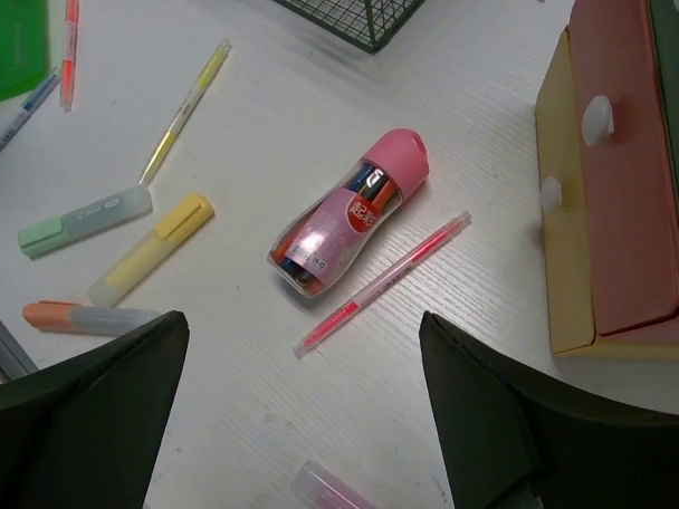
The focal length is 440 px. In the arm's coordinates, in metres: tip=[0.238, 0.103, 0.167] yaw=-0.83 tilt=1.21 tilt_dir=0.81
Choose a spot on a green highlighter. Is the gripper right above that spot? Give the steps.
Green highlighter: at (59, 231)
Where the gripper would land: (355, 369)
Offset right in the image ≈ -0.241 m
Offset up in the image ≈ 0.113 m
Image right, in the arm's axes = (cos(yaw), sin(yaw)) = (cos(-0.83), sin(-0.83)) = (0.675, -0.738)
Image up, in the arm's axes = (-sin(yaw), cos(yaw)) = (0.738, 0.675)
Move = offset right × image right + offset up × image up = -0.241 × (0.675, -0.738) + 0.113 × (0.738, 0.675) = (-0.079, 0.254) m
Goal = tip + move = (0.238, 0.103) + (-0.079, 0.254) = (0.159, 0.357) m
Length of the move = √((-0.079)² + 0.254²) = 0.266 m
Lined up (within 0.02 m)? 0.266 ≥ 0.02, so no
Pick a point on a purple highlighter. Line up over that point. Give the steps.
Purple highlighter: at (345, 508)
Where the gripper would land: (355, 369)
Offset right in the image ≈ -0.008 m
Offset up in the image ≈ -0.084 m
Image right, in the arm's axes = (cos(yaw), sin(yaw)) = (cos(-0.83), sin(-0.83)) = (0.675, -0.738)
Image up, in the arm's axes = (-sin(yaw), cos(yaw)) = (0.738, 0.675)
Move = offset right × image right + offset up × image up = -0.008 × (0.675, -0.738) + (-0.084) × (0.738, 0.675) = (-0.067, -0.051) m
Goal = tip + move = (0.238, 0.103) + (-0.067, -0.051) = (0.171, 0.052) m
Length of the move = √((-0.067)² + (-0.051)²) = 0.084 m
Already lined up (within 0.02 m)? 0.084 ≥ 0.02, so no
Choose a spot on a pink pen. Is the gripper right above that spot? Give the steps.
Pink pen: at (441, 237)
Where the gripper would land: (355, 369)
Offset right in the image ≈ 0.062 m
Offset up in the image ≈ 0.088 m
Image right, in the arm's axes = (cos(yaw), sin(yaw)) = (cos(-0.83), sin(-0.83)) = (0.675, -0.738)
Image up, in the arm's axes = (-sin(yaw), cos(yaw)) = (0.738, 0.675)
Move = offset right × image right + offset up × image up = 0.062 × (0.675, -0.738) + 0.088 × (0.738, 0.675) = (0.107, 0.014) m
Goal = tip + move = (0.238, 0.103) + (0.107, 0.014) = (0.345, 0.117) m
Length of the move = √(0.107² + 0.014²) = 0.108 m
Lined up (within 0.02 m)? 0.108 ≥ 0.02, so no
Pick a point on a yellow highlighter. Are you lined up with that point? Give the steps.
Yellow highlighter: at (193, 211)
Where the gripper would land: (355, 369)
Offset right in the image ≈ -0.120 m
Offset up in the image ≈ 0.119 m
Image right, in the arm's axes = (cos(yaw), sin(yaw)) = (cos(-0.83), sin(-0.83)) = (0.675, -0.738)
Image up, in the arm's axes = (-sin(yaw), cos(yaw)) = (0.738, 0.675)
Move = offset right × image right + offset up × image up = -0.120 × (0.675, -0.738) + 0.119 × (0.738, 0.675) = (0.007, 0.169) m
Goal = tip + move = (0.238, 0.103) + (0.007, 0.169) = (0.245, 0.272) m
Length of the move = √(0.007² + 0.169²) = 0.169 m
Lined up (within 0.02 m)? 0.169 ≥ 0.02, so no
